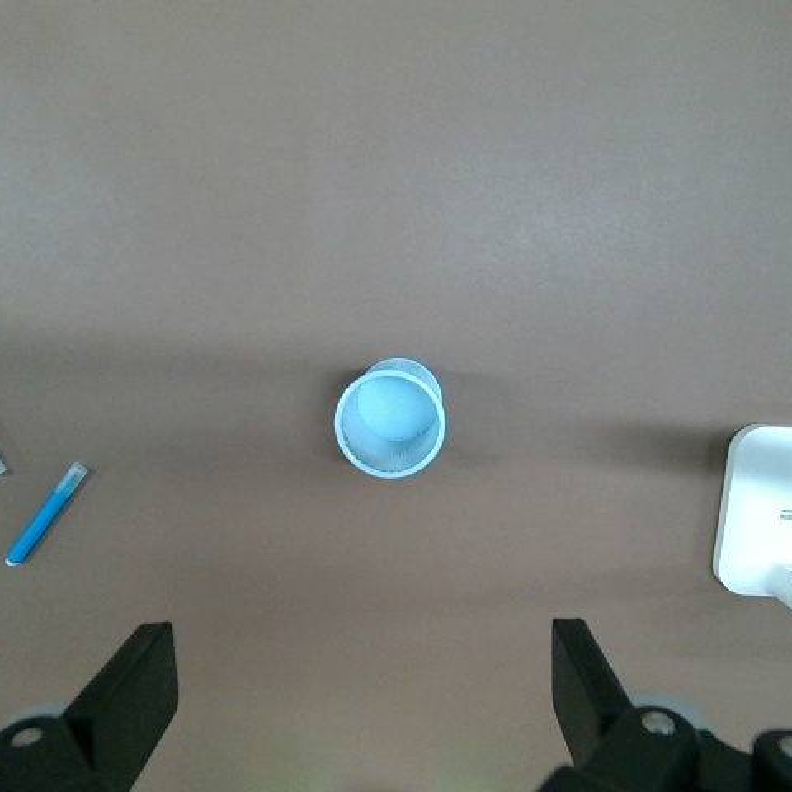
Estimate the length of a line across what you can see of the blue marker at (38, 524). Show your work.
Physical size ≈ 12.9 cm
Opposite edges: (10, 565), (82, 465)
Size in the image = √((82 - 10)² + (565 - 465)²) = 123 px
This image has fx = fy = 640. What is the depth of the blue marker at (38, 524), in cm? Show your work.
Depth = focal length × physical size / size in the image = 640 × 12.9 / 123 = 67.1 cm
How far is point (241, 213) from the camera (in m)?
0.581
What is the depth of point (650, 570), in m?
0.625
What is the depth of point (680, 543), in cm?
61.8
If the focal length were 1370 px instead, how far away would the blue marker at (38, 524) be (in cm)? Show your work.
Depth = focal length × physical size / size in the image = 1370 × 12.9 / 123 = 143.7 cm
